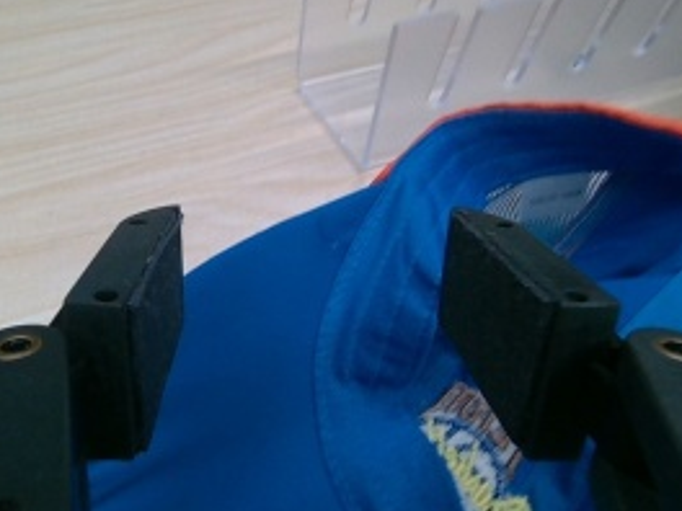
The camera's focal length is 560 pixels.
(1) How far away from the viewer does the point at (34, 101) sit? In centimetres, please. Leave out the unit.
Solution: 24.4
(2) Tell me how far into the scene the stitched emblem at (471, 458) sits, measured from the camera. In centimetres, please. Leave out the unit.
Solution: 16.2
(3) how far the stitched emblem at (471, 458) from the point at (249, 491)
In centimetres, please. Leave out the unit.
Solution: 6.3
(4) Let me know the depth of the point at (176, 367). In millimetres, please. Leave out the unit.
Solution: 139
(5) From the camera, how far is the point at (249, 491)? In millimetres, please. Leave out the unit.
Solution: 144
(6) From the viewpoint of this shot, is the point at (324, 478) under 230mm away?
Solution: Yes
